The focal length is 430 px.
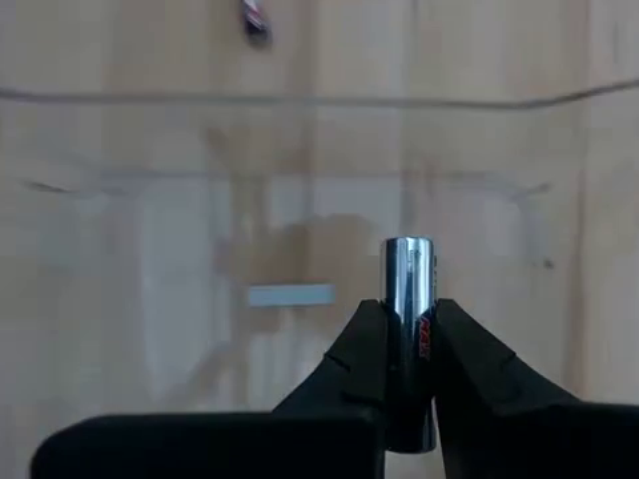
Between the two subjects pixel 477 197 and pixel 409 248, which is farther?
pixel 477 197

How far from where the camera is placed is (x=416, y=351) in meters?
0.090

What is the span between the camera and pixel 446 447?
81mm

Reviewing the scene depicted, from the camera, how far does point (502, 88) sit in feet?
0.661

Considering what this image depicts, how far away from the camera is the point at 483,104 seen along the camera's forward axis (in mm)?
202

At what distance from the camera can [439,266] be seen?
202mm

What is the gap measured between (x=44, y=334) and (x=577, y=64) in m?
0.282

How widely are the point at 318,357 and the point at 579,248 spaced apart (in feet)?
0.449

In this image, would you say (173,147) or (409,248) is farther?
(173,147)

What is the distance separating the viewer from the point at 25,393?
20.8 cm

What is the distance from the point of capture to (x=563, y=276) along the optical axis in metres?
0.200

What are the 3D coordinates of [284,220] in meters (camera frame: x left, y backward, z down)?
(0.016, -0.204, -0.009)

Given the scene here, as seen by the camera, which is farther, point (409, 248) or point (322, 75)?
point (322, 75)

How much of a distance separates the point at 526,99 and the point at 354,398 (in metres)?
0.192

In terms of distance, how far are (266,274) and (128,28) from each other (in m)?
0.130

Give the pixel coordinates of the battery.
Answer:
(408, 312)

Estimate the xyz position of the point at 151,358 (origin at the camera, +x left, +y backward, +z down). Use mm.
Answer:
(77, -206, 55)

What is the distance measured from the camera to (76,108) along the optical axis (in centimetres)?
20.8
